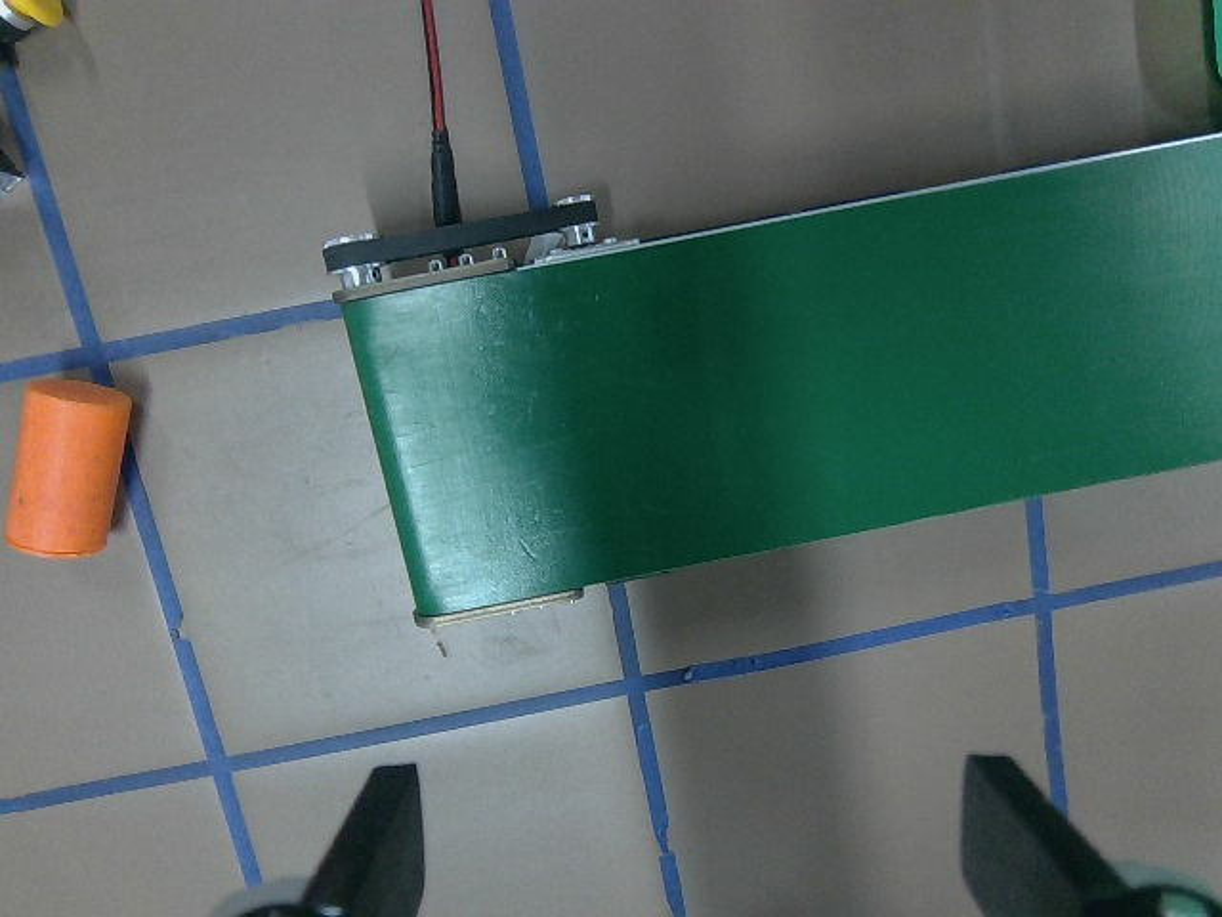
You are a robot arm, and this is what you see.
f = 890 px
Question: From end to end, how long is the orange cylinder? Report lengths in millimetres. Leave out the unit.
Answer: 86

